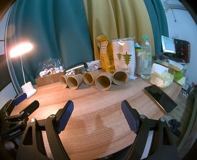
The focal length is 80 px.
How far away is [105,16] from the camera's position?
456 mm

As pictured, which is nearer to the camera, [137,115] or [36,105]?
[137,115]

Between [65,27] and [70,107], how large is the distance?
56.1cm

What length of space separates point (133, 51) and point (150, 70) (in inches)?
5.63

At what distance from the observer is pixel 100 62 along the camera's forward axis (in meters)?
0.597

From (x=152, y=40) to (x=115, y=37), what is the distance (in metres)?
0.506

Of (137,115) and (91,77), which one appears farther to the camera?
(91,77)

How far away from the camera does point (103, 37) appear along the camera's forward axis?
421 millimetres

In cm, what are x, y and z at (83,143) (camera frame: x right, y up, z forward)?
(-3.4, -15.2, 13.4)

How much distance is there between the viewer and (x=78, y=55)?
21.85 inches

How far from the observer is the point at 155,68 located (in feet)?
0.916

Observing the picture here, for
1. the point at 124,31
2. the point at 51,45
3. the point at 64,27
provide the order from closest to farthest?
the point at 64,27 < the point at 51,45 < the point at 124,31

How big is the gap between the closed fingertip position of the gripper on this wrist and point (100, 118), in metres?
0.108

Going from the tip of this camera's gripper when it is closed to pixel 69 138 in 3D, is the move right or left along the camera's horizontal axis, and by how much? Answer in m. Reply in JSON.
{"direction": "left", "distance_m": 0.076}

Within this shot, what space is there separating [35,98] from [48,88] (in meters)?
0.115

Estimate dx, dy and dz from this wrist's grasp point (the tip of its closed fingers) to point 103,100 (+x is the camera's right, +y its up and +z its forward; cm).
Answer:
(2.2, -3.7, 15.1)

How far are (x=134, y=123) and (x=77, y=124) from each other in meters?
0.180

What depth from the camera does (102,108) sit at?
24.1cm

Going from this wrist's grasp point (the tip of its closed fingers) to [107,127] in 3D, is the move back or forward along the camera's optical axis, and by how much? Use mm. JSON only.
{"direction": "forward", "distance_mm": 45}

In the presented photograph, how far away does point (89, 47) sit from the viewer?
56.1 cm

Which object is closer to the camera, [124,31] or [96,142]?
[96,142]

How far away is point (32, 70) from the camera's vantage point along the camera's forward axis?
471 mm

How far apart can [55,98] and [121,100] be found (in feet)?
0.978

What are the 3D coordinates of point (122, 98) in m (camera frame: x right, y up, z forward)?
(0.096, -0.065, 0.272)

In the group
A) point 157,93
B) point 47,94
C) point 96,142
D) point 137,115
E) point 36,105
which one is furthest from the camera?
point 47,94

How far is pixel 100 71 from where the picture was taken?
1.872 feet

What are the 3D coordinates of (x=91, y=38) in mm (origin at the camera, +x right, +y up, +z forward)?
(-45, 342, 552)
